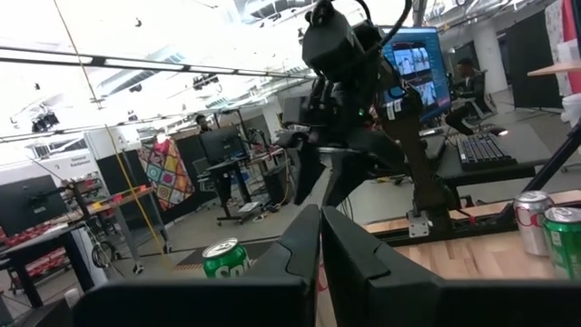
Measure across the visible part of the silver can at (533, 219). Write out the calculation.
Real span ≈ 13.0 cm
Edges: (533, 191), (533, 253)
Apparent span = 253 - 191 = 62 px
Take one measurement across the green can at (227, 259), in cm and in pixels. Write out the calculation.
Real span ≈ 6.2 cm
Edges: (204, 267), (246, 253)
Apparent span = √((246 - 204)² + (267 - 253)²) = 44 px
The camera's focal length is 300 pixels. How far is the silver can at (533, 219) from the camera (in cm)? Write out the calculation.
Depth = focal length × real span / apparent span = 300 × 13.0 / 62 = 62.9 cm
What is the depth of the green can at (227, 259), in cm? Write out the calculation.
Depth = focal length × real span / apparent span = 300 × 6.2 / 44 = 42.3 cm
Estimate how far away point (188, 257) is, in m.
3.66
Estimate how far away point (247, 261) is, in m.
0.43
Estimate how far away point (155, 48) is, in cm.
392.8
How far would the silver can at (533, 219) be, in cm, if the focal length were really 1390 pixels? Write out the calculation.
Depth = focal length × real span / apparent span = 1390 × 13.0 / 62 = 291.5 cm
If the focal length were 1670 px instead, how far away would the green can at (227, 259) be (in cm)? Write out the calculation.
Depth = focal length × real span / apparent span = 1670 × 6.2 / 44 = 235.3 cm
